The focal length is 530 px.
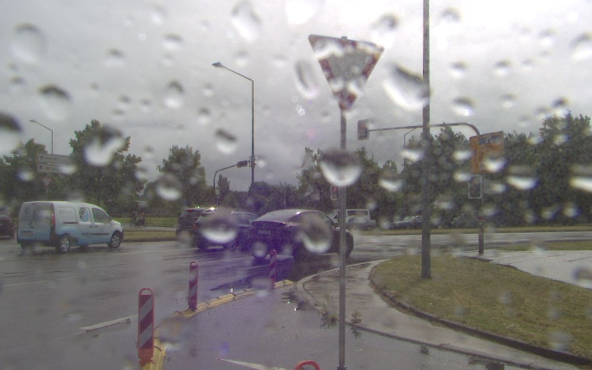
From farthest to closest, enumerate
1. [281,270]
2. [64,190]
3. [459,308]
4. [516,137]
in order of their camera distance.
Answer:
[516,137]
[64,190]
[281,270]
[459,308]

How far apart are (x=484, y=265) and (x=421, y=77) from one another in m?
12.8

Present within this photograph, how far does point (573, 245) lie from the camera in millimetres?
27688

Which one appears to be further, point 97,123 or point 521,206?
point 521,206

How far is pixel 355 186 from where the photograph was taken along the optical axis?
53056mm

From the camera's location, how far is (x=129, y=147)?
2032 inches

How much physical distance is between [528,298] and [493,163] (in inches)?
487

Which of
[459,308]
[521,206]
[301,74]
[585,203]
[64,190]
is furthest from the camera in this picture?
[585,203]

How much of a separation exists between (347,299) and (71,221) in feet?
42.6

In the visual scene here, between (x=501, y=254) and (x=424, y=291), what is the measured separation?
1352 centimetres

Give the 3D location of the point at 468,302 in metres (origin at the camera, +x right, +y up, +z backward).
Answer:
(2.86, -1.89, -9.03)

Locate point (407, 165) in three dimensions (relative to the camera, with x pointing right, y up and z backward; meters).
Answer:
(11.87, 1.93, -58.02)

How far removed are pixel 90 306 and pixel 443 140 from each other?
51.6 m

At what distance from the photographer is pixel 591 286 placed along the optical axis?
12.6 metres

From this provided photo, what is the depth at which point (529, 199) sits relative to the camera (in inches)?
2938

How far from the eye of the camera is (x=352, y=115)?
5624 millimetres

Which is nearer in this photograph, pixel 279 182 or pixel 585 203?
pixel 279 182

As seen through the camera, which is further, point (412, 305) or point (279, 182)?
point (279, 182)

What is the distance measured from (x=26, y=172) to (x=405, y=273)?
166 ft

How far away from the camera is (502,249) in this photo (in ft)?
82.2

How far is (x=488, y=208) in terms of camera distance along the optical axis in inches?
2758

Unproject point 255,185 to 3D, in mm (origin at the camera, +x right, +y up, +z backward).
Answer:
(-2636, -43, -33989)

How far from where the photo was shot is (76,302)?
8683mm
